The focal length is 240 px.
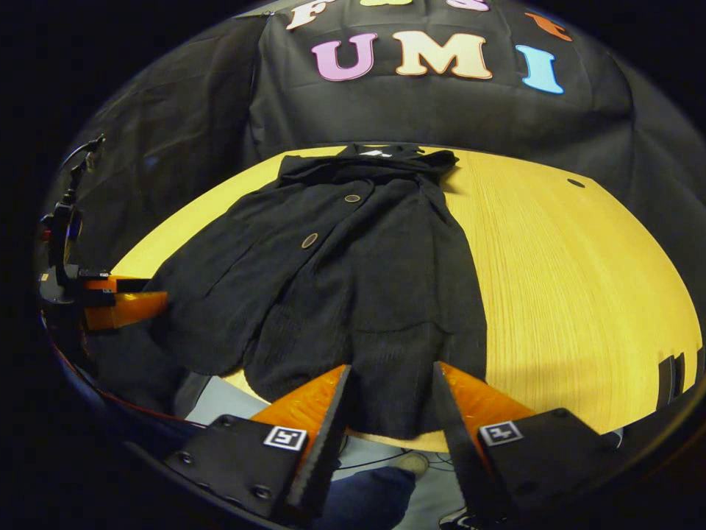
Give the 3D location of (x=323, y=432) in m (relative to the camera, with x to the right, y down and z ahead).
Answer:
(-0.014, 0.071, 0.071)

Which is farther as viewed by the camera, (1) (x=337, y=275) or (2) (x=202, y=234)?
(2) (x=202, y=234)

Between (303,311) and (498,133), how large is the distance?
3.167 ft

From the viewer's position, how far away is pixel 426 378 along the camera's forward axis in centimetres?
12.8

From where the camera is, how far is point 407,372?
5.24 inches

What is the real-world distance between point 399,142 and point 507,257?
33.15 inches

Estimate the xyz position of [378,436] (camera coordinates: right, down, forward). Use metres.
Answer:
(0.012, 0.115, 0.110)

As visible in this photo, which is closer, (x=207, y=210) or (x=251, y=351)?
(x=251, y=351)

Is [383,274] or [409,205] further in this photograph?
[409,205]

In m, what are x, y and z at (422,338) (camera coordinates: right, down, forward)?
(0.046, 0.055, 0.151)

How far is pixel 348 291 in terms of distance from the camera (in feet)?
0.65

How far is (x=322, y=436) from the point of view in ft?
0.22

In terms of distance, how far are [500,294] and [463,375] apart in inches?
4.20

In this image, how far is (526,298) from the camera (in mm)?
170

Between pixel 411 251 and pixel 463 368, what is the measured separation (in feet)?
0.44

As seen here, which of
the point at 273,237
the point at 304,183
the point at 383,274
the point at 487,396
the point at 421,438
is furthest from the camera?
the point at 304,183

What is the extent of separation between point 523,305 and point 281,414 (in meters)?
0.20

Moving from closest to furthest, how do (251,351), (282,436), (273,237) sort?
(282,436), (251,351), (273,237)

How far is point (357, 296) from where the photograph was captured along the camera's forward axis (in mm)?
198

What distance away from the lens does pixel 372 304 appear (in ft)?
0.62

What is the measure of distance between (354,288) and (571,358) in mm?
194

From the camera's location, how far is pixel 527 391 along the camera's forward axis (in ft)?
0.35

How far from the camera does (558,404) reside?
3.57 inches
